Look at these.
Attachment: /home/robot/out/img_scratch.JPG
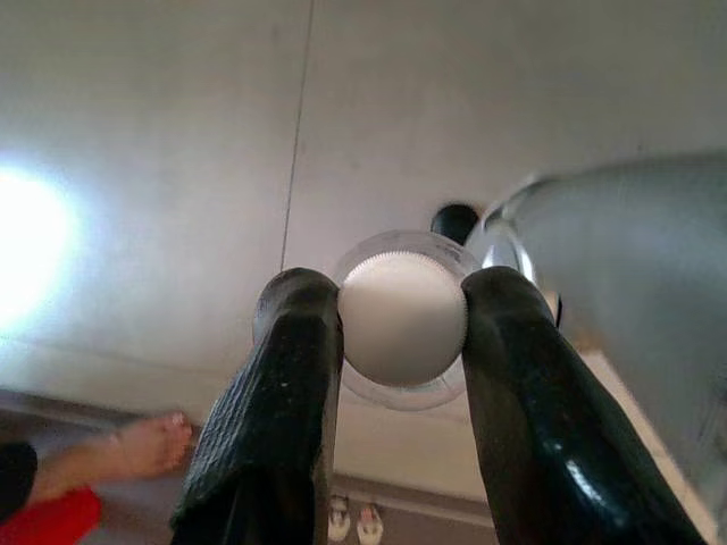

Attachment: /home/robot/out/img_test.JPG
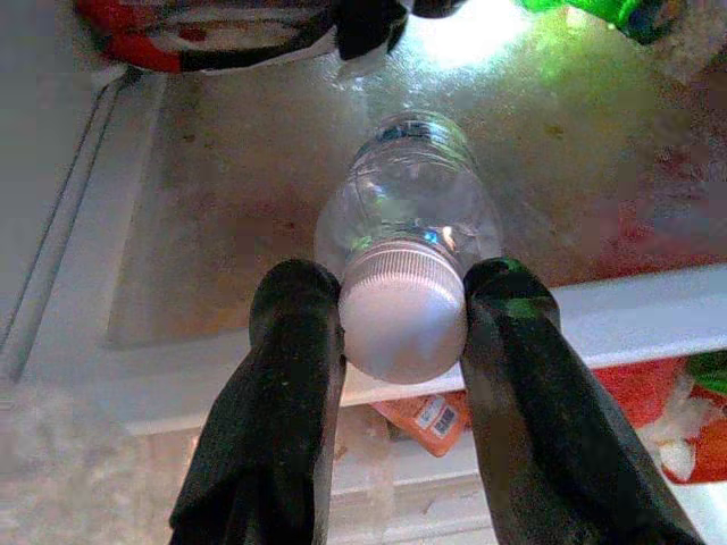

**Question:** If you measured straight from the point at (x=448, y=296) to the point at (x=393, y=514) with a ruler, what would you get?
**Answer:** 35.8cm.

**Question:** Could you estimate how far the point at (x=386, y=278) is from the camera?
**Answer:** 8.7cm.

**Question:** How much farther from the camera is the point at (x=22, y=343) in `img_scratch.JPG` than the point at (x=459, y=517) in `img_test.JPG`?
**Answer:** 34.3cm.

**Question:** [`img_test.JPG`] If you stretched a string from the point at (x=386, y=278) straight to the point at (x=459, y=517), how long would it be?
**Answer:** 37.6cm.

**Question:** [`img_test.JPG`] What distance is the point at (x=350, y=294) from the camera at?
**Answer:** 8.8cm.

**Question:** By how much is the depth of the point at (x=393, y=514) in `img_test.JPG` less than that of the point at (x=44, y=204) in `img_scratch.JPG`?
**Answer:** 32.3cm.

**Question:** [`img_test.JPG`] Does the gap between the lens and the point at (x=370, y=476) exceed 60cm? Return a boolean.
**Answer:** False

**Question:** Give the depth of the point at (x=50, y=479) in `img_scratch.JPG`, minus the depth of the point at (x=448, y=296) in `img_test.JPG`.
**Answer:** 49.9cm.

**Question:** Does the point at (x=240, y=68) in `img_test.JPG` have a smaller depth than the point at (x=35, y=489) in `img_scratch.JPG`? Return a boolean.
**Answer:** True

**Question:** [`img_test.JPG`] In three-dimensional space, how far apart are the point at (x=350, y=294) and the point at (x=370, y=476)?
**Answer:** 33.1cm.

